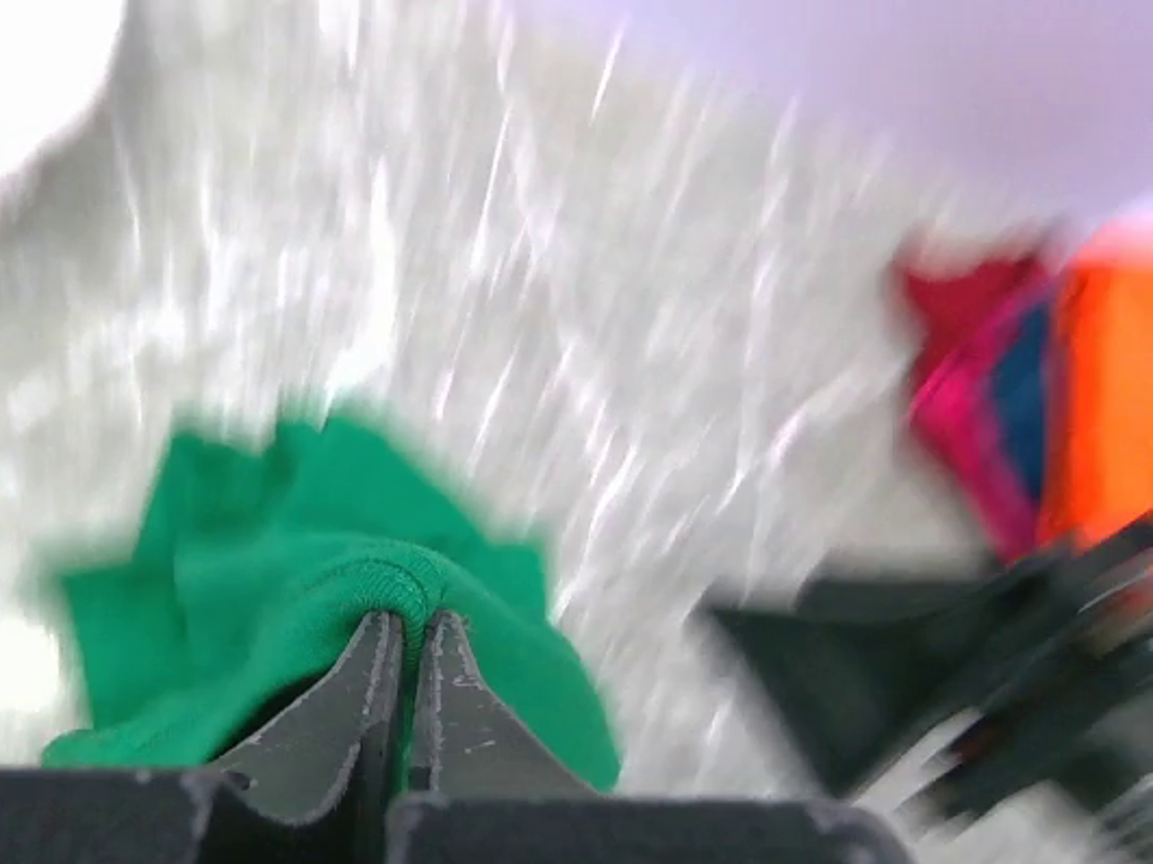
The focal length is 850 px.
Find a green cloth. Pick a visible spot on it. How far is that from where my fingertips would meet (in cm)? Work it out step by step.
Where the fingertips would meet: pixel (421, 627), depth ≈ 14.9 cm
Green cloth: pixel (157, 628), depth ≈ 34.5 cm
Forward = object depth − fingertip depth = 34.5 − 14.9 = 19.6 cm
Right of the fingertips ≈ -11.5 cm
Down from the fingertips ≈ 2.4 cm
Total distance = √(forward² + right² + down²) = √(19.6² + (-11.5)² + 2.4²) = 22.9 cm
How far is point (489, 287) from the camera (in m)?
0.475
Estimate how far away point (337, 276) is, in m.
0.435
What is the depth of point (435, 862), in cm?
3.1
